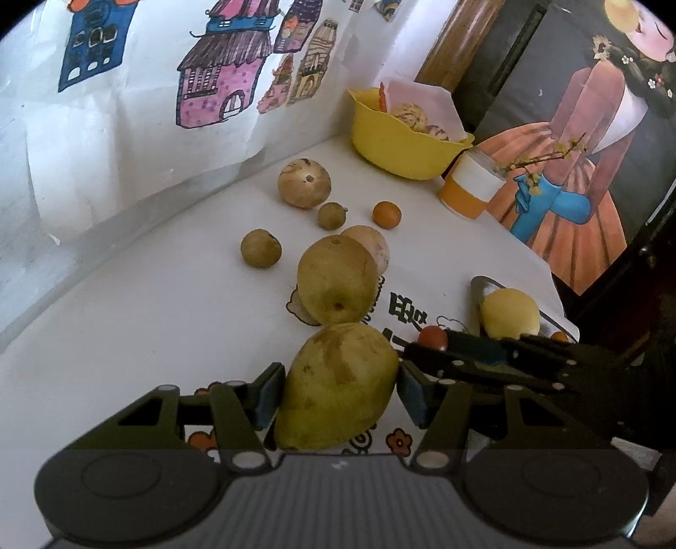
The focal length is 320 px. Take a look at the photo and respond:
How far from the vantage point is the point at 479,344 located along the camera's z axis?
0.694 ft

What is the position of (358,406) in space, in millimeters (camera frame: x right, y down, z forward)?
(7, 45, 118)

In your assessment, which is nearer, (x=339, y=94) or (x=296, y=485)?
(x=296, y=485)

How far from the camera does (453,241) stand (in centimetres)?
39.7

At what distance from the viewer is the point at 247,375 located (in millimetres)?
165

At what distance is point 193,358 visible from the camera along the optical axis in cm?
15.6

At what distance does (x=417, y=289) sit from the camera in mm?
287

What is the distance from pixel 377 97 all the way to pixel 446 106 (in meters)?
0.121

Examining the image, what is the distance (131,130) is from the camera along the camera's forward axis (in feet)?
0.413

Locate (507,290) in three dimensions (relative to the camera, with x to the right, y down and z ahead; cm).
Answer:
(16.1, -0.3, 27.2)

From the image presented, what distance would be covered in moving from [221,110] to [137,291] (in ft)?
0.448

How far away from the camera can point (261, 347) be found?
0.181 metres

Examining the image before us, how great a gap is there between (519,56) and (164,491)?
2.982ft

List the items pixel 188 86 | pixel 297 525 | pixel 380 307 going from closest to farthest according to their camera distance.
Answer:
pixel 297 525, pixel 188 86, pixel 380 307

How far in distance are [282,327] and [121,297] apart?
0.348 feet

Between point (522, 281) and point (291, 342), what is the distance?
0.385m

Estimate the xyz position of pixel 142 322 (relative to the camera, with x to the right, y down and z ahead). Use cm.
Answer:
(-11.4, 1.6, 15.5)

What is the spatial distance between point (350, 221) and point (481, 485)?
0.298 meters

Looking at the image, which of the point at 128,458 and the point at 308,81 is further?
the point at 308,81

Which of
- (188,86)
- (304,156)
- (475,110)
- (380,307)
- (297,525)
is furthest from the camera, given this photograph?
(475,110)

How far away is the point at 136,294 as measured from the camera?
163 mm

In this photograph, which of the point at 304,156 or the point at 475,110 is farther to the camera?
the point at 475,110

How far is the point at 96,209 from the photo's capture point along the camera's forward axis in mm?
126
